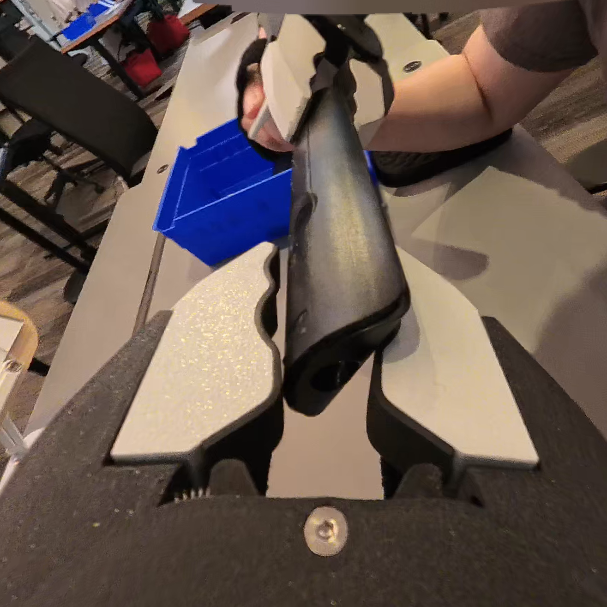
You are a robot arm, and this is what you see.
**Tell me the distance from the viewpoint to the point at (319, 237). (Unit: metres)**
roughly 0.101 m

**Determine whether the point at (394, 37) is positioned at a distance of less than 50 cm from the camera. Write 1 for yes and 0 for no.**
0

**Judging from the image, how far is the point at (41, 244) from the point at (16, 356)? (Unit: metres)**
roughly 1.845 m

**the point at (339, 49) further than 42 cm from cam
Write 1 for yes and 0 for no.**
0

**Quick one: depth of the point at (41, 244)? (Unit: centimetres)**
roughly 192.4 cm

